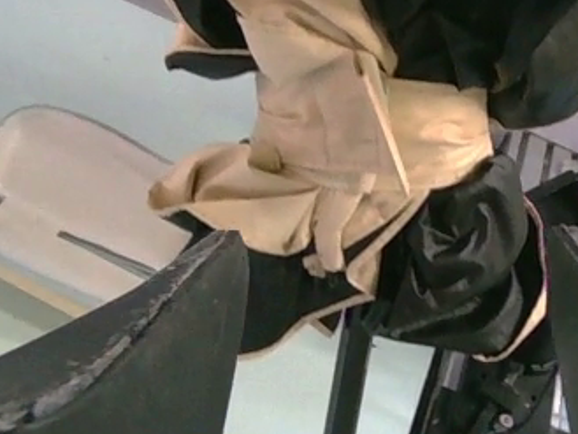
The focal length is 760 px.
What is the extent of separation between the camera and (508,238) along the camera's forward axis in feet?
0.637

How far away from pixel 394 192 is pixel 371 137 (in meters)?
0.018

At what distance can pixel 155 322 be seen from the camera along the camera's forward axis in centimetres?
10.2

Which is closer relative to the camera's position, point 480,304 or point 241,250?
point 241,250

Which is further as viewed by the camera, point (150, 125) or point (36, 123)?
point (150, 125)

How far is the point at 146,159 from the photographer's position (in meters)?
0.569

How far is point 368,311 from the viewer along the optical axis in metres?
0.197

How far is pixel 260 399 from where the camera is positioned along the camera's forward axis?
20.10 inches

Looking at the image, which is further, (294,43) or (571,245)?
(294,43)

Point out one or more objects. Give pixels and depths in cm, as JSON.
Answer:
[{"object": "sleeve", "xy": [329, 11], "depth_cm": 15.2}]

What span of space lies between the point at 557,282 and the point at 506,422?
419 mm

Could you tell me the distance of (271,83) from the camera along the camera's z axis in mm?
173

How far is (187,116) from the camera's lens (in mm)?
702

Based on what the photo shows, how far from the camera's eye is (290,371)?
53.0cm

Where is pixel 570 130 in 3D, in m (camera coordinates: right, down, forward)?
(0.309, -0.094, 0.793)

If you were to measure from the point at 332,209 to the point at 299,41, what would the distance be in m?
0.042

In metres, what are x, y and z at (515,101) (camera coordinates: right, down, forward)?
(0.054, -0.027, 0.172)

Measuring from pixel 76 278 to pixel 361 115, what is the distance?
0.393m
